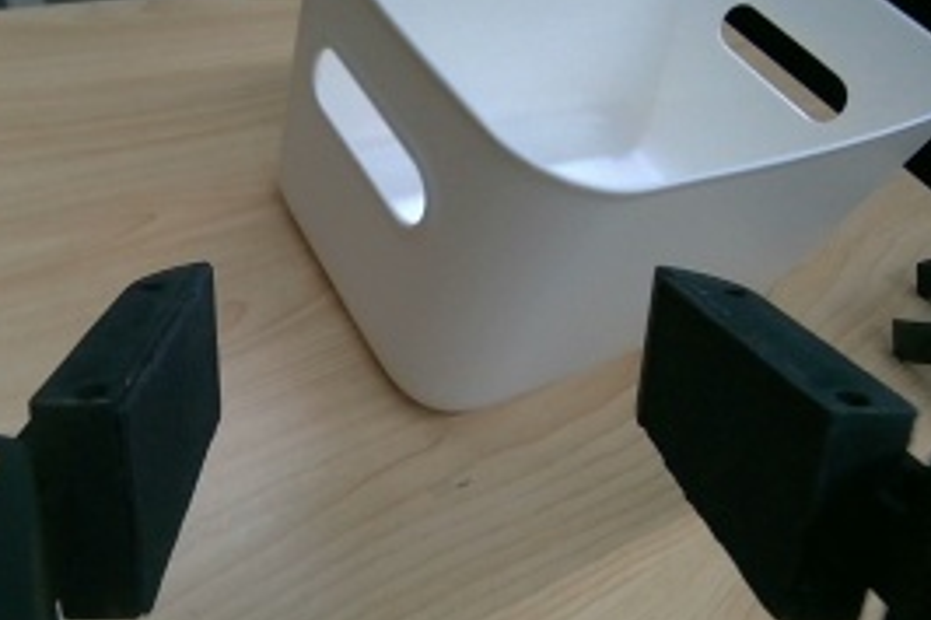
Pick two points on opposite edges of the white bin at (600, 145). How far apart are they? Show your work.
True span ≈ 25.6 cm
Opposite edges: (285, 143), (918, 143)
Apparent span = 918 - 285 = 633 px
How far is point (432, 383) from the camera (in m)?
0.307
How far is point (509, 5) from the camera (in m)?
0.393
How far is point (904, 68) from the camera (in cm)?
34.6
